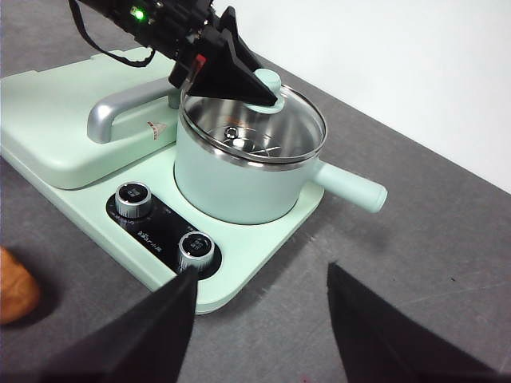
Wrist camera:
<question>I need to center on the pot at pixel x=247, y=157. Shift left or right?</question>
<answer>left</answer>
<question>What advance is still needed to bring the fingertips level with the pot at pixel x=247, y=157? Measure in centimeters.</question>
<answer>21.1 cm</answer>
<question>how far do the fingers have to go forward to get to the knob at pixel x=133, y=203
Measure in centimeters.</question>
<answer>21.5 cm</answer>
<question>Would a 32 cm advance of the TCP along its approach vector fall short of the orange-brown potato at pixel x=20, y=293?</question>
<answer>no</answer>
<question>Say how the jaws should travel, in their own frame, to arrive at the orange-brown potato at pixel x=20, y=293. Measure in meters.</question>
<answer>left by 0.203 m; down by 0.118 m; forward by 0.147 m</answer>
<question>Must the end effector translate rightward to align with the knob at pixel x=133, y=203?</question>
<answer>no</answer>
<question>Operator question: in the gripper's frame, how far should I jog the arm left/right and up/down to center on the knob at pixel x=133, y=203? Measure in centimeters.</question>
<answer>left by 12.4 cm; down by 6.5 cm</answer>
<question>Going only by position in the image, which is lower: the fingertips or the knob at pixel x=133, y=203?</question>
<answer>the fingertips</answer>
